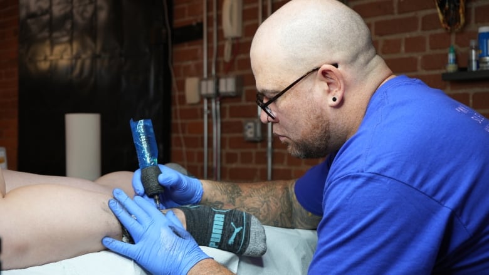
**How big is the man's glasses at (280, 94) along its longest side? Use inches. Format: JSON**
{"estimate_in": 5}

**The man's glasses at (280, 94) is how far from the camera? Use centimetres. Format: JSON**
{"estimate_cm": 115}

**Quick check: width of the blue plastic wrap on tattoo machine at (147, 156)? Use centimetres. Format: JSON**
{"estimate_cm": 3}

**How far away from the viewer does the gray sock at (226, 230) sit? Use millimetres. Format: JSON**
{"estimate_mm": 1160}

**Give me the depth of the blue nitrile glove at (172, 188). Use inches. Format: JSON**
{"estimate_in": 51}

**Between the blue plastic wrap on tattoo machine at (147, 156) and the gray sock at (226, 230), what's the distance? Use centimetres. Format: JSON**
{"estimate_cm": 17}

